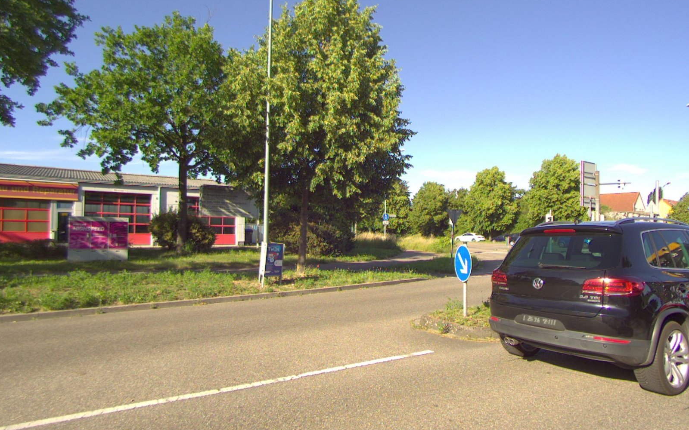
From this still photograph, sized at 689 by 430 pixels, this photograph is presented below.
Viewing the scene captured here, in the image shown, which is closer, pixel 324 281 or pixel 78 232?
pixel 324 281

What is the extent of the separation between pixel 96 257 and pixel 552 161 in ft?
197

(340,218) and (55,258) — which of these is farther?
(340,218)

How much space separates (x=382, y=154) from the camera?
1294 centimetres

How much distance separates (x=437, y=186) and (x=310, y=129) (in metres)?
70.0

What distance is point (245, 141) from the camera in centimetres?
1241

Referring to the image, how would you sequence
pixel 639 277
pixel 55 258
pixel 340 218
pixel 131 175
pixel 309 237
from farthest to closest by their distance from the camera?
pixel 131 175
pixel 340 218
pixel 309 237
pixel 55 258
pixel 639 277

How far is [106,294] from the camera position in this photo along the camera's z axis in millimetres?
9190

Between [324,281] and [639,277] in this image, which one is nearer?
[639,277]

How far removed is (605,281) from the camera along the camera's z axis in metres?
3.99

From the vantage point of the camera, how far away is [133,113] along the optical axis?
56.2ft

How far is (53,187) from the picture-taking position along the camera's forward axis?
1028 inches

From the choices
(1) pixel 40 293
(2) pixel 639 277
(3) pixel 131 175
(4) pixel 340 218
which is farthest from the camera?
(3) pixel 131 175

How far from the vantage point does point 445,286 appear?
12.3 m

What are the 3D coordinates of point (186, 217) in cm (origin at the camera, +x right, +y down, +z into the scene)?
(-730, 12, 1960)

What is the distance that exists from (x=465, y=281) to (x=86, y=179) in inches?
977

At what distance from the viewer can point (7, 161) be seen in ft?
102

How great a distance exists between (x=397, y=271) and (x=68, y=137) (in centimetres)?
1418

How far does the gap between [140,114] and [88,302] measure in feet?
31.2

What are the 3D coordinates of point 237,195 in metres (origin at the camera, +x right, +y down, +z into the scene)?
(-5.81, -1.04, 23.07)

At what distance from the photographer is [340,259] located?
69.5ft

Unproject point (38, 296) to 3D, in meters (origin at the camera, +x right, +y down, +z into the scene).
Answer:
(-6.02, 1.55, 8.33)

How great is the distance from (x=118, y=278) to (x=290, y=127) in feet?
18.9
